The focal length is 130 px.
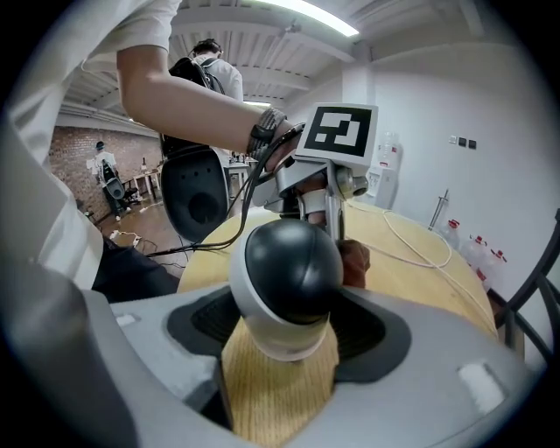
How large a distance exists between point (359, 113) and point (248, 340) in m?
0.232

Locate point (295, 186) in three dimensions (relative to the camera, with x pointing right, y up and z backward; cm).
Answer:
(1.3, 3.3, -13.2)

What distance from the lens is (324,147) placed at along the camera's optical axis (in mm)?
98

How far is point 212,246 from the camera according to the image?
9.00 inches

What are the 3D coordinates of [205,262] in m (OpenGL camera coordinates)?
(-0.126, -0.072, -0.193)

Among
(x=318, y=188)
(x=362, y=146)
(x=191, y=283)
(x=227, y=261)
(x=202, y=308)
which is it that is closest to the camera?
(x=202, y=308)

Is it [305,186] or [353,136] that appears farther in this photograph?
[305,186]

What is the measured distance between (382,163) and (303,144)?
1.703 m

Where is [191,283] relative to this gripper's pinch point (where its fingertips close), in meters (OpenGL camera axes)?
(-0.122, -0.039, -0.049)

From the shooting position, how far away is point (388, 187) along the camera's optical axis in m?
1.284

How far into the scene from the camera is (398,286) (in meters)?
0.139

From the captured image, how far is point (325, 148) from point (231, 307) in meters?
0.135

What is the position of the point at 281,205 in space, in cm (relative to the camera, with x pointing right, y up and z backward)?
(-0.1, 1.6, -15.4)

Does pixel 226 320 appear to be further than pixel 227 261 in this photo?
No

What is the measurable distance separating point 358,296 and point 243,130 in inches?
7.39

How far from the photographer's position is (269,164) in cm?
15.6

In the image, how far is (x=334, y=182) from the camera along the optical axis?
10.5cm

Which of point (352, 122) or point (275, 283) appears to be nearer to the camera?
point (275, 283)

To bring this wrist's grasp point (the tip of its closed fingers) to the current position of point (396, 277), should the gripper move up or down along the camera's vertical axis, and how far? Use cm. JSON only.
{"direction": "down", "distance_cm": 3.6}

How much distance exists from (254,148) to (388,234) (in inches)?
12.89

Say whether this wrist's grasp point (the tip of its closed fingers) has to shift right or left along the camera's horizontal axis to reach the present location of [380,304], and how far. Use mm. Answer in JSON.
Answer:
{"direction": "right", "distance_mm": 51}

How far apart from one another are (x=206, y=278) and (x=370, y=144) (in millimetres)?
240

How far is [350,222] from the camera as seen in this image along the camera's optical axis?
0.308 m

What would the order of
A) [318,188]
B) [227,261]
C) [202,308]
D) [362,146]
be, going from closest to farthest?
[202,308] < [362,146] < [318,188] < [227,261]

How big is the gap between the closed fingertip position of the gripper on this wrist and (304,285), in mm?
57

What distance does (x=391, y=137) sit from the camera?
1.070 meters

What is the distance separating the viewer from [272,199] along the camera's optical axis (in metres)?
0.157
